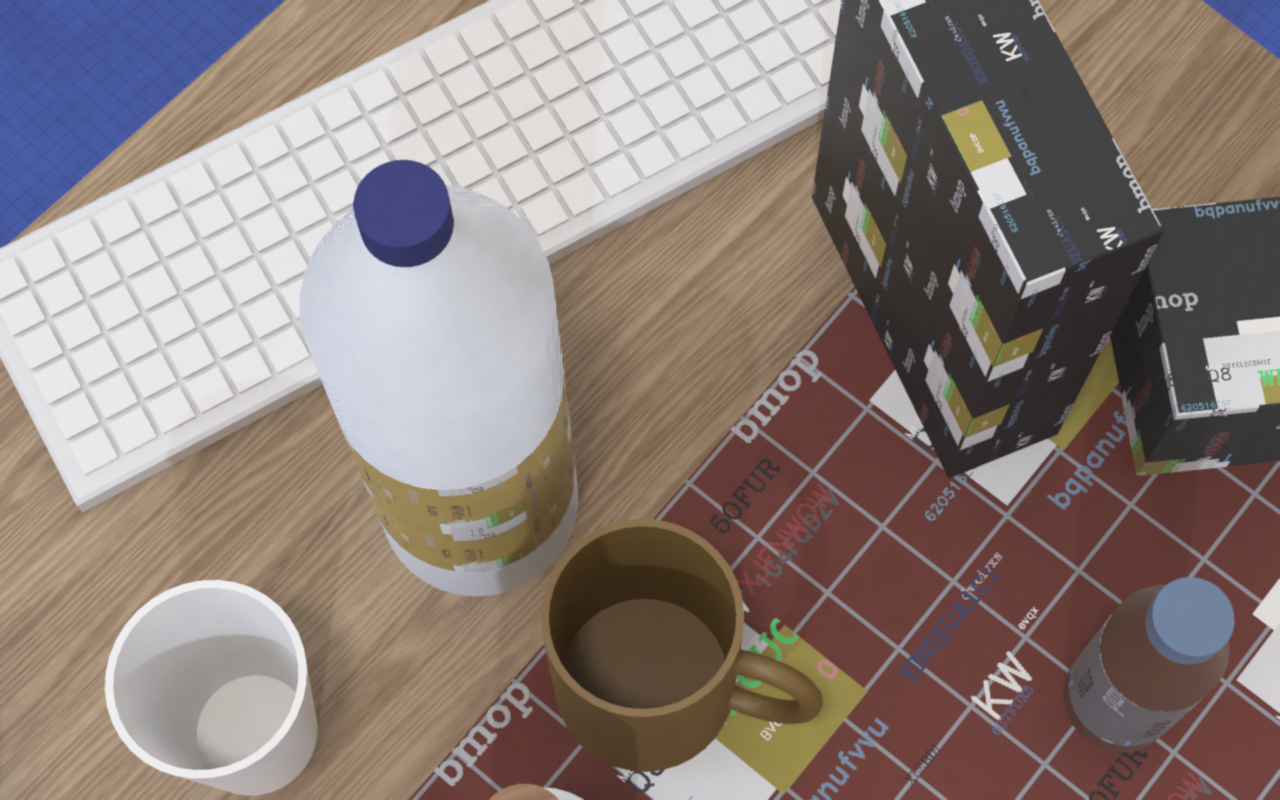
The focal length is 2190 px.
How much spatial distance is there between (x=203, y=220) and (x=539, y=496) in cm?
24.1

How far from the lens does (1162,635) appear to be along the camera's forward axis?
804 mm

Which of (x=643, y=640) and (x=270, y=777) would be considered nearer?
(x=270, y=777)

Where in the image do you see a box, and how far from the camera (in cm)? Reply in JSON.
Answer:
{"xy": [977, 214], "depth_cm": 78.8}

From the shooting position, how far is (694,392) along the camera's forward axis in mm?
989

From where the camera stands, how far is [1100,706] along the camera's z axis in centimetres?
88.5

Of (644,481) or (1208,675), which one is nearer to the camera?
(1208,675)

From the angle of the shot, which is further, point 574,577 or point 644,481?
point 644,481

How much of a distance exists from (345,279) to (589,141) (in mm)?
317

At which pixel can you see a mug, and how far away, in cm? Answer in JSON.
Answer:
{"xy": [655, 647], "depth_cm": 94.4}

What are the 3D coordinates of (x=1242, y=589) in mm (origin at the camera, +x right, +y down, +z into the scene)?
(263, 83, 955)

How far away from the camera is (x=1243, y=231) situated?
36.36 inches

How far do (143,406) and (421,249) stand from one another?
335 mm

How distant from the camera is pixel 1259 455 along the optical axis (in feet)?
3.157

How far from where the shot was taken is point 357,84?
102.5 centimetres

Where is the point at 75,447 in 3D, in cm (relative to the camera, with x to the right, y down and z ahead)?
(-24.9, 2.1, 96.5)

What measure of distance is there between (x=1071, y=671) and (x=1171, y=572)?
0.232 feet

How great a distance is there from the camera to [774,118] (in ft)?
3.346

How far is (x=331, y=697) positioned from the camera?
943mm
